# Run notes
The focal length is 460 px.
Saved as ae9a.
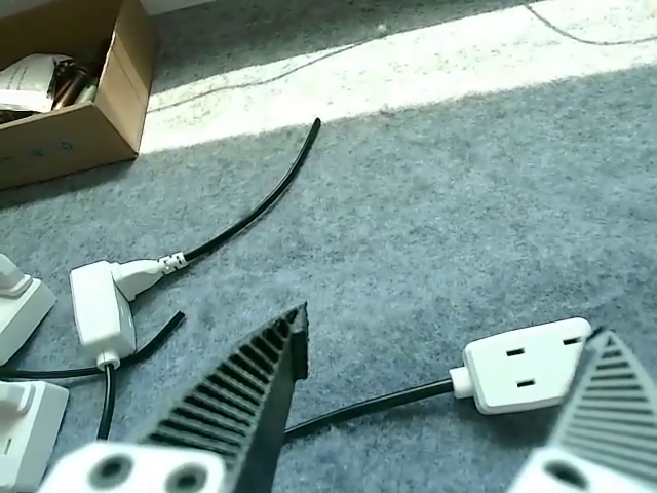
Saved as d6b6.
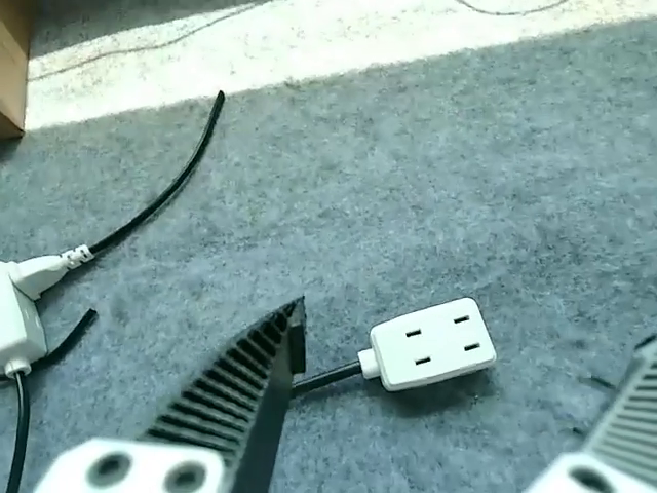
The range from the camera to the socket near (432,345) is 20.1 centimetres.
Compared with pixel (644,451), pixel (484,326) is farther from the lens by 11.9 centimetres.
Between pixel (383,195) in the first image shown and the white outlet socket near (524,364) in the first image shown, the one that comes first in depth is the white outlet socket near (524,364) in the first image shown.
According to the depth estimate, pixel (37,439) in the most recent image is 22.3 centimetres from the camera.
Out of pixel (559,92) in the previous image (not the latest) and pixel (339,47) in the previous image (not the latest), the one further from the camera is pixel (339,47) in the previous image (not the latest).
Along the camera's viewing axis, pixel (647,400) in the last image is 9.1 centimetres out.
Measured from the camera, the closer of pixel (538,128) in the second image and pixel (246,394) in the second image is pixel (246,394) in the second image.
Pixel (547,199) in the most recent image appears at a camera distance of 23.8 centimetres.
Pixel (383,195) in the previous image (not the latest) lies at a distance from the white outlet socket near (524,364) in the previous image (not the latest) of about 11.8 centimetres.
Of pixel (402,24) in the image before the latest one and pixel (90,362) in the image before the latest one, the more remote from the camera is pixel (402,24) in the image before the latest one.
